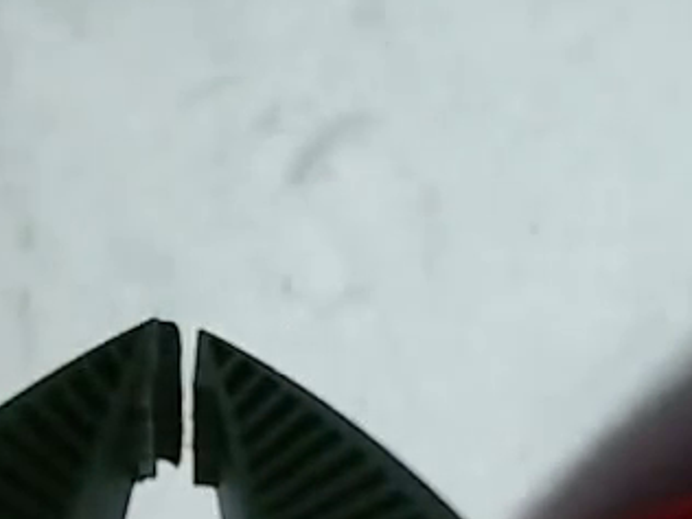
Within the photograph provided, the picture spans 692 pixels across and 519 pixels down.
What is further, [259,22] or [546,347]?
[546,347]

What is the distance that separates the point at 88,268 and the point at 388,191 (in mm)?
60

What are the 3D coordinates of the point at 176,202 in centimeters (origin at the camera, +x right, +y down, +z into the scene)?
(-3.2, -1.1, 18.6)

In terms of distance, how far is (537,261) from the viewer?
20.0 centimetres

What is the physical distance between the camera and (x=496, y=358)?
0.682ft

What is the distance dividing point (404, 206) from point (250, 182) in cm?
3.0

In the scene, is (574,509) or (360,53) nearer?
(360,53)

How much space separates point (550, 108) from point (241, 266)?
65 mm

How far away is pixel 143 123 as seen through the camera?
0.588ft

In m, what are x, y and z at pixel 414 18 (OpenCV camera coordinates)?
(0.012, -0.043, 0.178)

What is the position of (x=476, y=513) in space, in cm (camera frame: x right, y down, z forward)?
(2.8, 5.5, 22.3)

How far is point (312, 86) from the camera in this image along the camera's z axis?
0.592ft

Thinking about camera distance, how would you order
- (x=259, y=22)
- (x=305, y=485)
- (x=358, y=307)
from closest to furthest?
(x=305, y=485) → (x=259, y=22) → (x=358, y=307)

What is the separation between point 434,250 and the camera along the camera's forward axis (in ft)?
0.65

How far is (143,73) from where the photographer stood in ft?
0.58

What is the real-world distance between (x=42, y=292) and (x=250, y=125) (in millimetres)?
53

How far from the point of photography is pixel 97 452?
10.7cm

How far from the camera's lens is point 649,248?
202 mm

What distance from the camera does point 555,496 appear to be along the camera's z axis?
22.3 centimetres

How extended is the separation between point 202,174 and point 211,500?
0.07m

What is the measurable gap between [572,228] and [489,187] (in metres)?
0.02

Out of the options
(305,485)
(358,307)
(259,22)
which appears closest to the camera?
(305,485)

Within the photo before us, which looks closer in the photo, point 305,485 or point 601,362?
point 305,485
